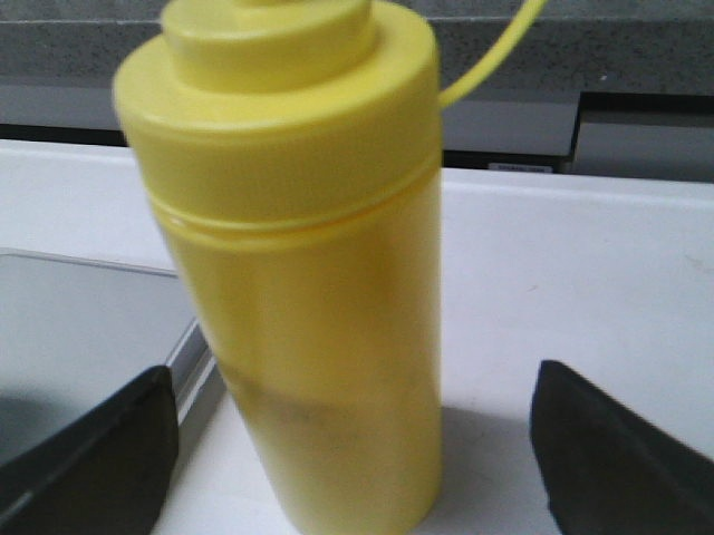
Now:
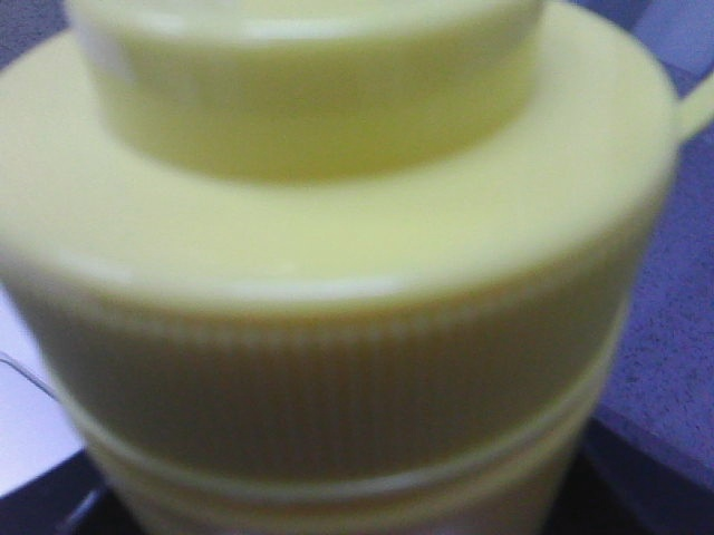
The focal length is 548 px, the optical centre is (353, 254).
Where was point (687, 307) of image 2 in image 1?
out of view
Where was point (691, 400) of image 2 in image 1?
out of view
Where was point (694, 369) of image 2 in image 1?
out of view
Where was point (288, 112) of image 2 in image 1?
out of view
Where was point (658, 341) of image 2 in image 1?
out of view
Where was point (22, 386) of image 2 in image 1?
[22, 271]
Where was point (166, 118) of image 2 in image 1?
out of view
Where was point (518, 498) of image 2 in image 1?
on the gripper
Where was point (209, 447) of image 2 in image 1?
on the gripper
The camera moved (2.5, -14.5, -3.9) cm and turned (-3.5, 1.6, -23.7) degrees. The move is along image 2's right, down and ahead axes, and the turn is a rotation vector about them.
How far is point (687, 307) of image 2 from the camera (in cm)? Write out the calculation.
In image 1: out of view, so can't triangulate
Depth by eye: about 37.4 cm
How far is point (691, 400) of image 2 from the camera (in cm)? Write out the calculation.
In image 1: out of view, so can't triangulate
Depth by eye: about 31.6 cm
